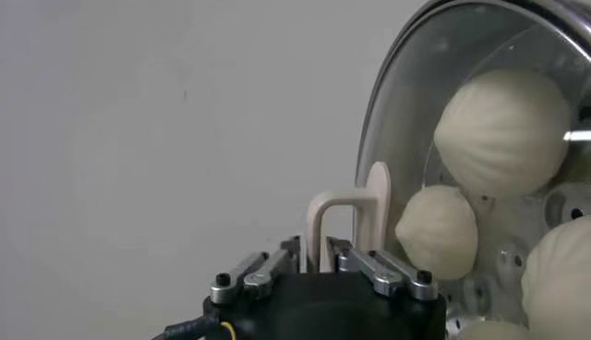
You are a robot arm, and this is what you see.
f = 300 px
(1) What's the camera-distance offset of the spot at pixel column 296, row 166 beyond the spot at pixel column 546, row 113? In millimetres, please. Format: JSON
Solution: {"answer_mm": 324}
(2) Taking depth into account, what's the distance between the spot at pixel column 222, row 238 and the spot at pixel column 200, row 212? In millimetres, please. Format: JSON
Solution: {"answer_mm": 55}
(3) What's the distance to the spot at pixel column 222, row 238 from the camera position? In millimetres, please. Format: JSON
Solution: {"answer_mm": 489}
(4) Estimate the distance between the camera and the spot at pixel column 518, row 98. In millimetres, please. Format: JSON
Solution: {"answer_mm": 163}
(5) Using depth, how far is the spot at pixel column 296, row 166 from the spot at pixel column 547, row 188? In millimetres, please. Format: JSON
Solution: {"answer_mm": 343}
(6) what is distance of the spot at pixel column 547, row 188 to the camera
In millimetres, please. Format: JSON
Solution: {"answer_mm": 176}
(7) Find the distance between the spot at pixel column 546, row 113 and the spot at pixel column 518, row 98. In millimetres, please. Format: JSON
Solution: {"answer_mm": 16}
